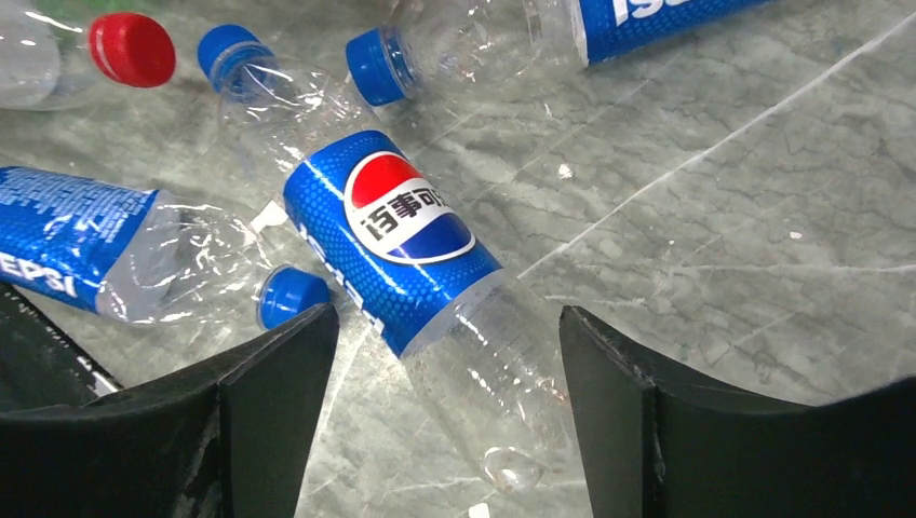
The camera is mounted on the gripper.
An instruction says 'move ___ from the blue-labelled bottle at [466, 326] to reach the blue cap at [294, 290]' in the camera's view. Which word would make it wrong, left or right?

right

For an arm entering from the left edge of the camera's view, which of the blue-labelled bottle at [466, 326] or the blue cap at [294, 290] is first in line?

the blue cap

